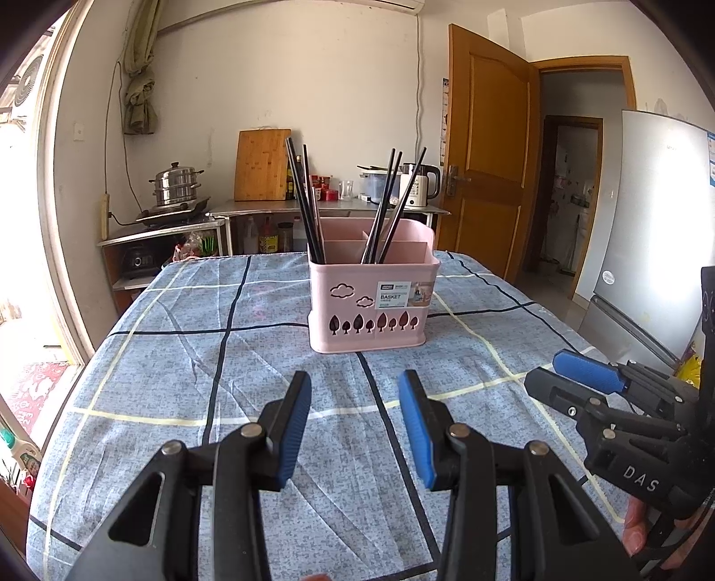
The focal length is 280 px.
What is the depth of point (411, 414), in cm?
9.7
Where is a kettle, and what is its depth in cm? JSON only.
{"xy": [418, 196], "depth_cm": 127.1}
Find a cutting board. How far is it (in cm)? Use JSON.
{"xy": [262, 158], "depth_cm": 134.6}
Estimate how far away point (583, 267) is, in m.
2.089
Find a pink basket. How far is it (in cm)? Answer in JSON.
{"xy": [366, 307], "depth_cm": 30.7}
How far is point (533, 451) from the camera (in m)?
0.061
